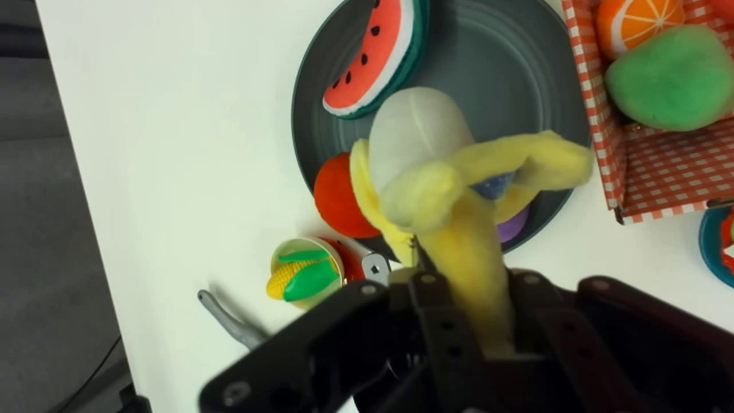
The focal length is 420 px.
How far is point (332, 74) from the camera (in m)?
0.387
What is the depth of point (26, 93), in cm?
102.6
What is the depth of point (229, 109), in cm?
46.3
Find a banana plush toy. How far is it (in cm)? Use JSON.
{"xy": [434, 179], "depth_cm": 12.7}
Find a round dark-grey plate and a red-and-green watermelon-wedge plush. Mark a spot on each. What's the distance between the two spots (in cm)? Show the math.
Round dark-grey plate: at (498, 58), depth ~ 34.4 cm
Red-and-green watermelon-wedge plush: at (378, 72), depth ~ 33.1 cm
Offset across the image ~ 9.9 cm
Depth offset = 34.4 - 33.1 = 1.3 cm
Total distance = sqrt(offset across the image**2 + depth offset**2) = sqrt(9.9**2 + 1.3**2) = 10.0 cm
